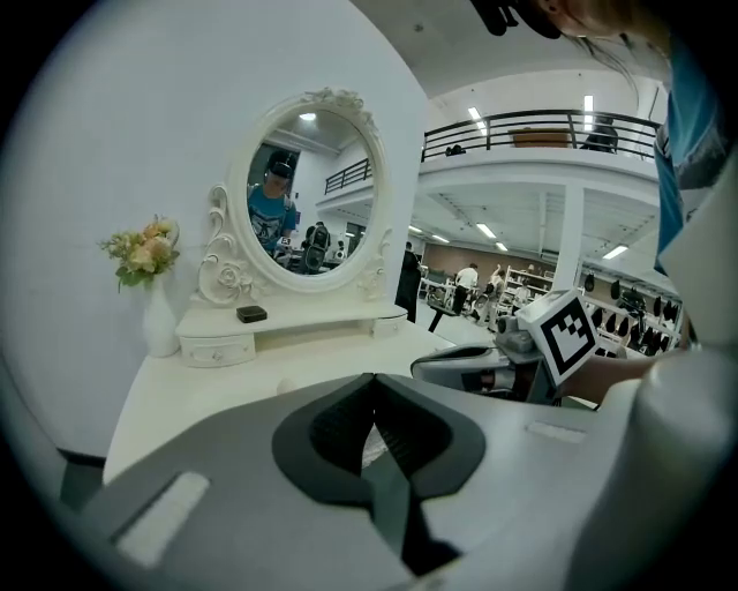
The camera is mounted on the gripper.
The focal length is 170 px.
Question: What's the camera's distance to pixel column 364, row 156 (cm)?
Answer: 56.4 centimetres

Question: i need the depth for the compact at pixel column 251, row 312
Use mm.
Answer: 395 millimetres

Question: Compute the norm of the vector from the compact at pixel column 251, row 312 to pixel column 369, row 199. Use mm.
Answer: 575 millimetres

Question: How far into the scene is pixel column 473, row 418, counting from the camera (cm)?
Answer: 5.1 centimetres

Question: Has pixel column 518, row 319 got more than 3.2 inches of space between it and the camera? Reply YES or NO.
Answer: YES

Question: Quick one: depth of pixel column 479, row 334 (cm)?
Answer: 347.8 centimetres

